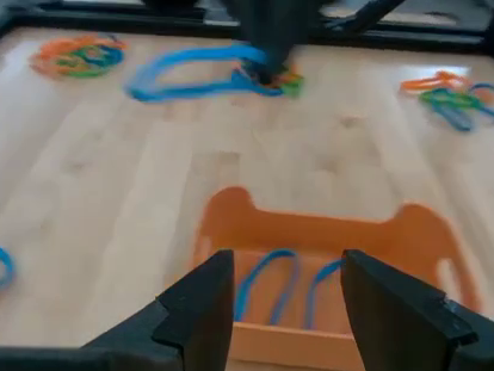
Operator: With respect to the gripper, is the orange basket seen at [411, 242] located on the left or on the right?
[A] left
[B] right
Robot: B
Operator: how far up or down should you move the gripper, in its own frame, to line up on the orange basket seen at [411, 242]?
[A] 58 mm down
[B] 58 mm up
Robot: A
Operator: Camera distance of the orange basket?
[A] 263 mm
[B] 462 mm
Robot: A
